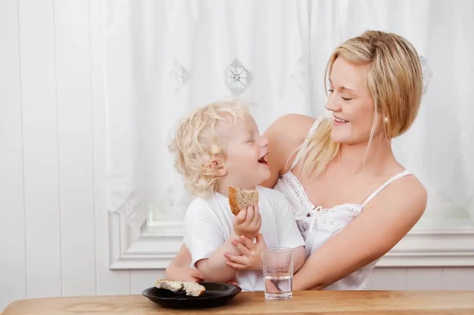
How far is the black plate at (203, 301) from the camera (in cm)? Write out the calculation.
Edges: (146, 298), (240, 288)
Physical span: about 16.7 cm
Span in pixels = sqrt((240 - 146)^2 + (298 - 288)^2) = 95 px
Focal length: about 1220 px
Depth = focal length * physical span / span in pixels = 1220 * 16.7 / 95 = 214.5 cm
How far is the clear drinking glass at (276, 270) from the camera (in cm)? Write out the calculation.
Edges: (277, 248), (278, 299)
Physical span: about 9.4 cm
Span in pixels = sqrt((278 - 277)^2 + (299 - 248)^2) = 51 px
Depth = focal length * physical span / span in pixels = 1220 * 9.4 / 51 = 224.9 cm
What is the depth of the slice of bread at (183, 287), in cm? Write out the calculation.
Edges: (154, 285), (205, 290)
Physical span: about 9.2 cm
Span in pixels = sqrt((205 - 154)^2 + (290 - 285)^2) = 51 px
Depth = focal length * physical span / span in pixels = 1220 * 9.2 / 51 = 220.1 cm
